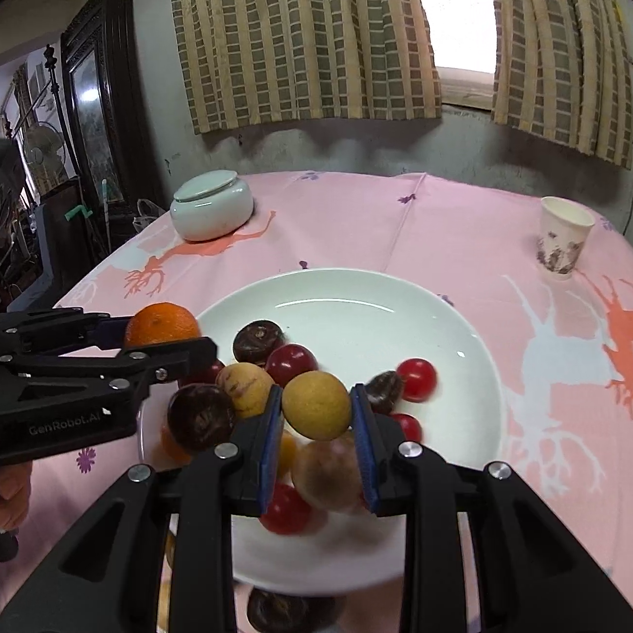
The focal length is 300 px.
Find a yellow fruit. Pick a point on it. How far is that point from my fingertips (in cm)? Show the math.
Where the fingertips would meet: pixel (321, 400), depth ≈ 12.9 cm
Yellow fruit: pixel (316, 403), depth ≈ 10.5 cm
Ahead = object depth - fingertip depth = 10.5 - 12.9 = -2.4 cm
Right of the fingertips ≈ -0.2 cm
Down from the fingertips ≈ -0.6 cm
Distance = √(ahead² + right² + down²) = √((-2.4)² + (-0.2)² + (-0.6)²) = 2.5 cm
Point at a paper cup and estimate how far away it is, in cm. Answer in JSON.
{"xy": [567, 223], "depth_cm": 22.3}
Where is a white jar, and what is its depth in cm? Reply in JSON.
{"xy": [213, 203], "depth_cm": 39.7}
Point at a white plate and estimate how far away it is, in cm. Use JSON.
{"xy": [362, 322], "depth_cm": 25.5}
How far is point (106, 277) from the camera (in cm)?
39.2
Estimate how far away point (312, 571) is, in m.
0.116
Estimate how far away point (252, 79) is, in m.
0.783
